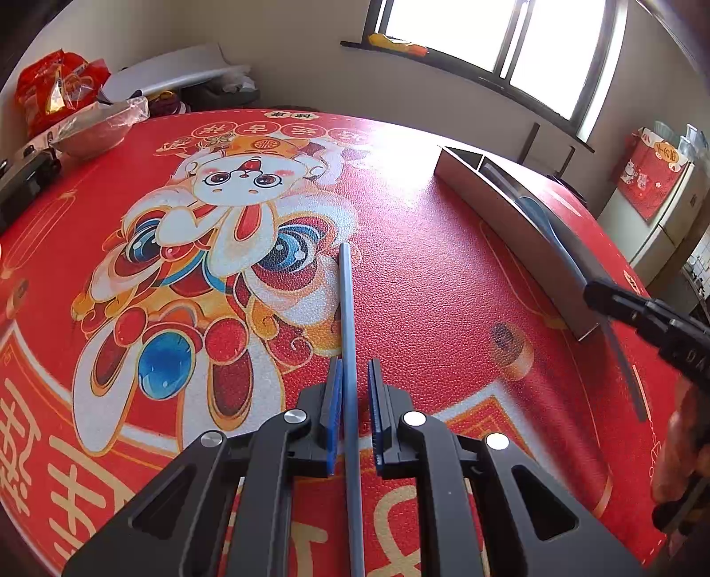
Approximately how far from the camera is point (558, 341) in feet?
0.570

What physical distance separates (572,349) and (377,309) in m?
0.174

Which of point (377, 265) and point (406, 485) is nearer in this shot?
point (406, 485)

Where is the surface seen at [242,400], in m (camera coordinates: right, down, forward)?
(-0.051, 0.049, 0.113)

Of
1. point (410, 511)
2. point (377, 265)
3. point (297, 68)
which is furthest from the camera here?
point (297, 68)

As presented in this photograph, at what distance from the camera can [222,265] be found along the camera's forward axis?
16.2 cm

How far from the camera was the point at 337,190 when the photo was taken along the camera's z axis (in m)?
0.246

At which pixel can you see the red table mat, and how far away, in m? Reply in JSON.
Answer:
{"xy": [422, 275], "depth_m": 0.189}

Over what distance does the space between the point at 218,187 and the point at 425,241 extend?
0.637 ft

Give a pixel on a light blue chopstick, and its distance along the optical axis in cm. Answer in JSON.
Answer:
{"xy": [347, 310], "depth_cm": 15.2}

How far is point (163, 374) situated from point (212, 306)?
0.160ft

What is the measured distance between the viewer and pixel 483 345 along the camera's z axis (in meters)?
0.159

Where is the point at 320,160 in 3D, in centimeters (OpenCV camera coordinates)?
(-3.7, -15.5, 28.6)

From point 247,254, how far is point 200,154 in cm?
21.0

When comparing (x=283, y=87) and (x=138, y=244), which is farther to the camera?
(x=283, y=87)

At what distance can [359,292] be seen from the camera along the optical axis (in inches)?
6.63

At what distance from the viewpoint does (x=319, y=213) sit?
21.6cm

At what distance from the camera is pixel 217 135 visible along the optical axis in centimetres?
31.1

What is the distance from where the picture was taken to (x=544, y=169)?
118.9 centimetres
